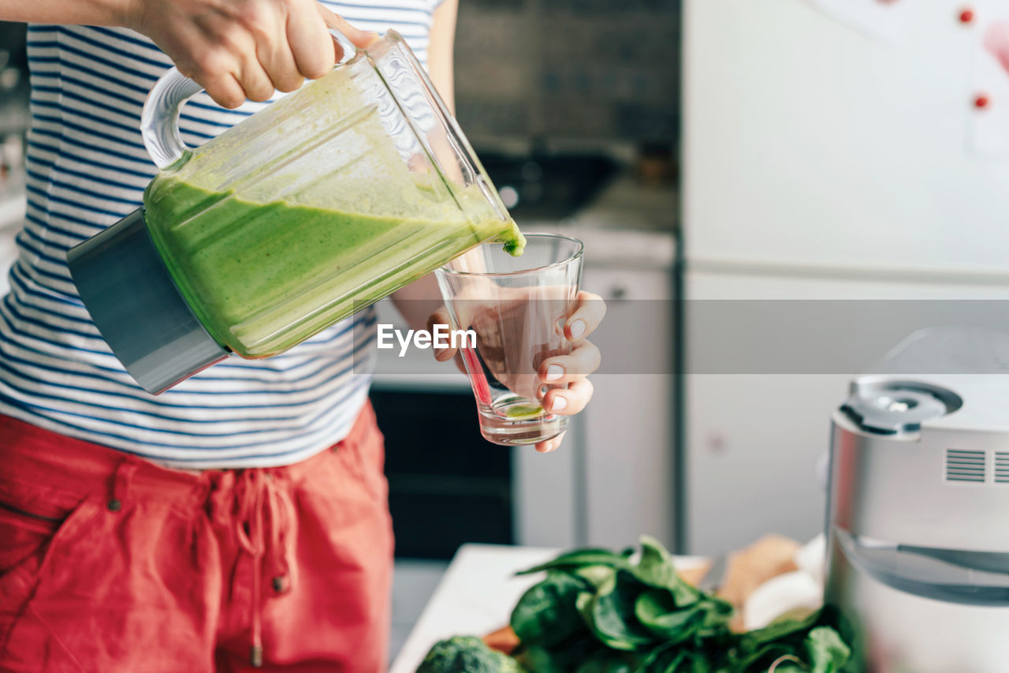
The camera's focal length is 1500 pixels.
Input: How far is the blender jar at (x=285, y=216) from where the picture was taken?
A: 15.3 in B: 32.3 in C: 67.9 in D: 7.3 in
Output: B
Input: Does the drinking glass at (x=514, y=330) or the point at (x=882, y=564) sit farther from the camera?
A: the point at (x=882, y=564) B: the drinking glass at (x=514, y=330)
Output: A
Input: What's the z-distance of the point at (x=11, y=1) from the camera?
A: 61.0 in B: 9.2 in C: 32.5 in D: 17.3 in
Output: C
Input: If you measured from the camera, would the point at (x=998, y=574) or the point at (x=284, y=282) be closer?
A: the point at (x=998, y=574) B: the point at (x=284, y=282)
Output: B
Input: Q: distance between the drinking glass at (x=514, y=330) and the blender jar at (x=285, y=216)?
A: 1.3 in B: 0.6 in C: 6.0 in D: 2.8 in
Output: C
